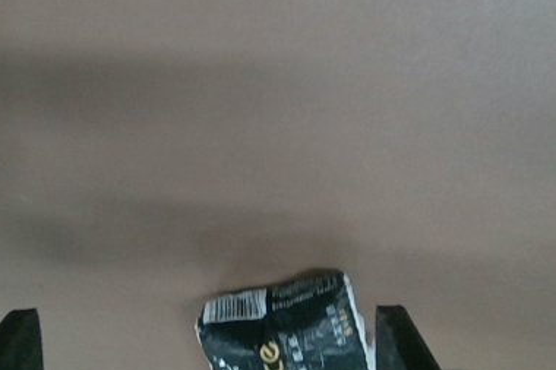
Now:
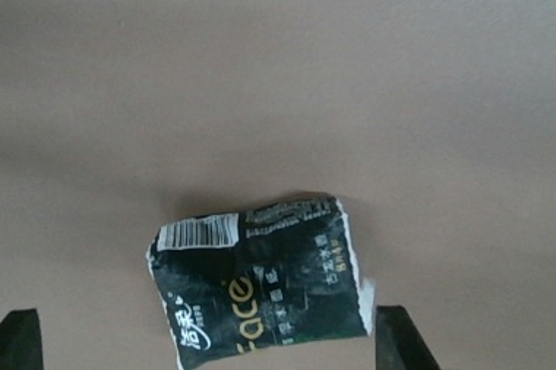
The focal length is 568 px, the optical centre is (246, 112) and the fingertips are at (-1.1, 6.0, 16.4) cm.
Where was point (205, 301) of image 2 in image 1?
[242, 363]
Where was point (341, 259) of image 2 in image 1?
[348, 325]
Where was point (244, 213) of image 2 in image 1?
[271, 289]
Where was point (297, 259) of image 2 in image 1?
[313, 326]
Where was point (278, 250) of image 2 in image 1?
[297, 320]
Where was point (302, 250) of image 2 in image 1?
[316, 319]
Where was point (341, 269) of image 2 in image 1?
[349, 333]
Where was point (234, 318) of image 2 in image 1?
out of view
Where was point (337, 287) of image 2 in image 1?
[346, 348]
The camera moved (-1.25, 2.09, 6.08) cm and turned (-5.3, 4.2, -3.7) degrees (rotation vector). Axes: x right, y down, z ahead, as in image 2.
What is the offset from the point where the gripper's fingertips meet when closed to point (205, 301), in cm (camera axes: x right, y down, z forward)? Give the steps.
Match in image 1: (242, 363)
Lens distortion: small
Corrected for the turn = (242, 363) rotated by (5.3, -4.2, 3.7) degrees = (187, 301)
Disparity in x = 187 − 205 = -18 px
Pixels from centre = 187 − 246 = -59 px
Depth = (focal length × move right − pixels from centre × move ahead) / disparity = (568 × (-1.25) − (-59) × 6.08) / (-18) = (-710 − (-358.72)) / (-18) = -351.28 / (-18) = 19.5 cm
Right of the camera = (x − centre x) × depth / focal length = (205 − 246) × 19.5 / 568 = -1.4 cm
Down from the camera = (y − centre y) × depth / focal length = (301 − 112) × 19.5 / 568 = 6.5 cm
From the fingertips = (right, down, depth) − fingertips = (-1.4, 6.5, 19.5) − (-1.1, 6.0, 16.4) = (-0.3, 0.5, 3.1) cm
Between the fingers? no
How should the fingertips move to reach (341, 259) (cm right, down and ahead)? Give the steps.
Match in image 1: (348, 325)
Lens distortion: small
Corrected for the turn = (348, 325) rotated by (5.3, -4.2, 3.7) degrees = (291, 270)
Disparity in x = 291 − 341 = -50 px
Pixels from centre = 291 − 246 = 45 px
Depth = (focal length × move right − pixels from centre × move ahead) / disparity = (568 × (-1.25) − 45 × 6.08) / (-50) = (-710 − 273.6) / (-50) = -983.6 / (-50) = 19.7 cm
Right of the camera = (x − centre x) × depth / focal length = (341 − 246) × 19.7 / 568 = 3.3 cm
Down from the camera = (y − centre y) × depth / focal length = (259 − 112) × 19.7 / 568 = 5.1 cm
From the fingertips = (right, down, depth) − fingertips = (3.3, 5.1, 19.7) − (-1.1, 6.0, 16.4) = (4.4, -0.9, 3.3) cm
Between the fingers? no
